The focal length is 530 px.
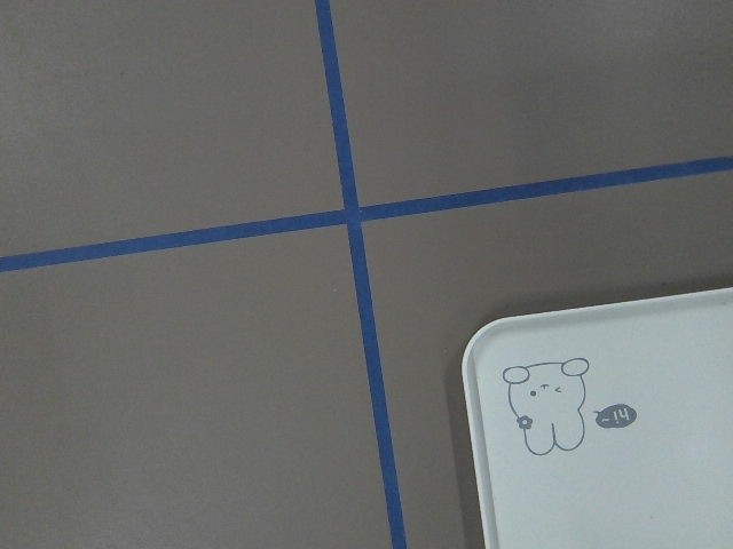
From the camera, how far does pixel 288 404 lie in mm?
369

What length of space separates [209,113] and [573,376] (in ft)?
1.020

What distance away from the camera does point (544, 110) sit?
0.370 m

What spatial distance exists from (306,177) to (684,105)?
269mm

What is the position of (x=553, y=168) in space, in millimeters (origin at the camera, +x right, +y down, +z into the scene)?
(130, -76, 371)

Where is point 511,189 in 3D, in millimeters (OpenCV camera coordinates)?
(100, -61, 370)

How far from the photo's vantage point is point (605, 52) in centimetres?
37.1

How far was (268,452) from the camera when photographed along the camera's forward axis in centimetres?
36.9

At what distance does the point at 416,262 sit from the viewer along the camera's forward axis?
37.0 centimetres

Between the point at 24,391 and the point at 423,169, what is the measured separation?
1.038 feet

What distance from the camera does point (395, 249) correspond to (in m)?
0.370

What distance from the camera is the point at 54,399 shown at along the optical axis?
368 mm

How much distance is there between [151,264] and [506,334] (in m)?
0.250

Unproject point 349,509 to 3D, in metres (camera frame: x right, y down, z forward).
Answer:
(-0.012, 0.161, 0.369)

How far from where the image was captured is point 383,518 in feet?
1.211

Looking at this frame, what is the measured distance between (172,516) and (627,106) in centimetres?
42.6

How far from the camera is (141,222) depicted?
0.368m

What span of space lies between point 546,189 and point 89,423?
35.6 centimetres
